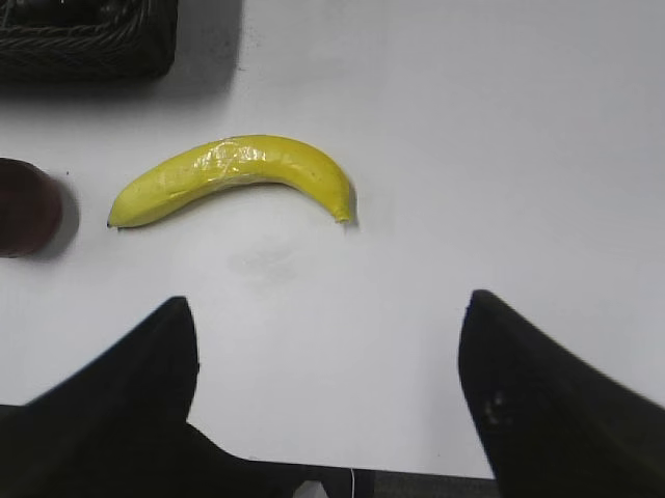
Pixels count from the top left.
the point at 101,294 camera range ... 39.2 cm
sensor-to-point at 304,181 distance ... 36.2 cm
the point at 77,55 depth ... 34.9 cm
